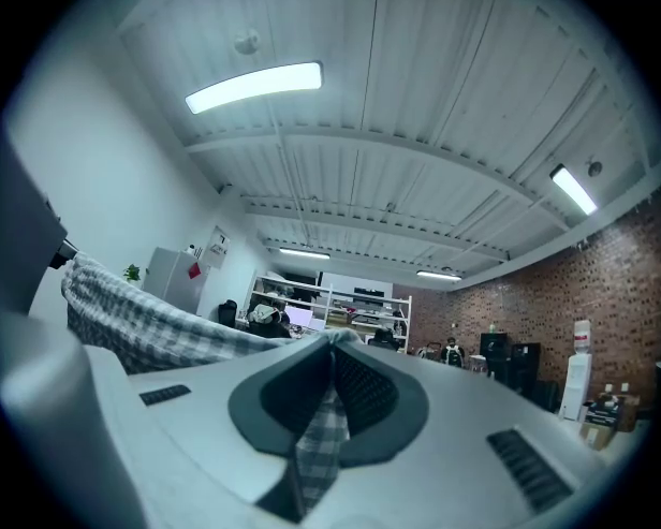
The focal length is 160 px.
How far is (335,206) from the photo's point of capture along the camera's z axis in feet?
8.04

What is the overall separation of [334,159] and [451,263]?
141.07 inches

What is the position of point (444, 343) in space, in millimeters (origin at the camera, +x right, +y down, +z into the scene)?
(3317, 2328, 3816)

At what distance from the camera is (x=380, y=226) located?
2.58 metres

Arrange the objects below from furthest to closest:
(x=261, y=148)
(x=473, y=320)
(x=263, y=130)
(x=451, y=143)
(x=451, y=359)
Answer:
1. (x=473, y=320)
2. (x=451, y=359)
3. (x=261, y=148)
4. (x=263, y=130)
5. (x=451, y=143)

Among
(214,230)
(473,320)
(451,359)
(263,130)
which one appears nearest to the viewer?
(263,130)

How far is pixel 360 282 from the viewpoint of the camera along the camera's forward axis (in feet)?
15.97

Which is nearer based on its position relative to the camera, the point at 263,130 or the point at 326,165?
the point at 263,130

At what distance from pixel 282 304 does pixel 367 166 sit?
10.964 feet

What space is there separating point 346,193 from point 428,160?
1170 millimetres

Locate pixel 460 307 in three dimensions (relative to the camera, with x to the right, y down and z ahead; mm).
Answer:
(3563, 1189, 3606)

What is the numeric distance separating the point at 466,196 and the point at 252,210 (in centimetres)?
339.4

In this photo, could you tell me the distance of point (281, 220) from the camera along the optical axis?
318.0 cm

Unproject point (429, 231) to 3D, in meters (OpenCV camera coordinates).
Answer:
(1.718, -0.574, 2.488)

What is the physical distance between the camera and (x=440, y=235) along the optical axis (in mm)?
2499

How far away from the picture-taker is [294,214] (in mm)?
2708

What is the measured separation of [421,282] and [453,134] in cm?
389.2

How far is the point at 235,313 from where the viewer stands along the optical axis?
2.67 metres

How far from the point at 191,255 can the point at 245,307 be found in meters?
2.40

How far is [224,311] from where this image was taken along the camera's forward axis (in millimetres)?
2416

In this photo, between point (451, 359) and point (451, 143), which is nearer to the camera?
point (451, 143)

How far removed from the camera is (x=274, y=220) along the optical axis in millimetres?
3217

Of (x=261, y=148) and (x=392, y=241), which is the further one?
(x=392, y=241)
